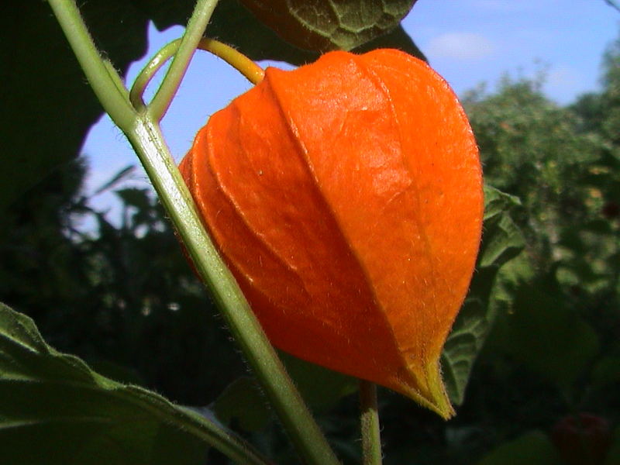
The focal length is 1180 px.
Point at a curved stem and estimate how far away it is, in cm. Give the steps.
Location: (202, 46)
Edge pixels: (136, 78), (249, 58)
Size in pixels = √((249 - 136)² + (78 - 58)²) = 115 px
True size ≈ 1.6 cm
Depth = focal length × true size / size in pixels = 1180 × 1.6 / 115 = 16.4 cm
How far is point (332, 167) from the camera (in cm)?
14.8
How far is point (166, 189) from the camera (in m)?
0.15
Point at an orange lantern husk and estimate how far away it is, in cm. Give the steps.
Location: (348, 213)
Edge pixels: (301, 67), (441, 415)
Size in pixels = √((441 - 301)² + (415 - 67)²) = 375 px
True size ≈ 4.8 cm
Depth = focal length × true size / size in pixels = 1180 × 4.8 / 375 = 15.1 cm
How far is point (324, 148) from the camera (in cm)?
14.9
